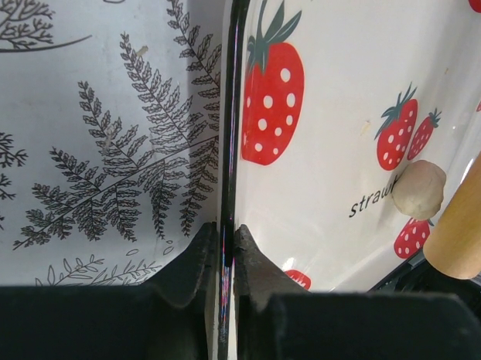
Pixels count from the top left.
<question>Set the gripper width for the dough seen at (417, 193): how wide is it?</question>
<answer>0.035 m.</answer>
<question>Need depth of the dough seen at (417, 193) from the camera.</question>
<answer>0.250 m.</answer>
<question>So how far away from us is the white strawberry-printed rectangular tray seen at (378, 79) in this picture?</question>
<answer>0.178 m.</answer>
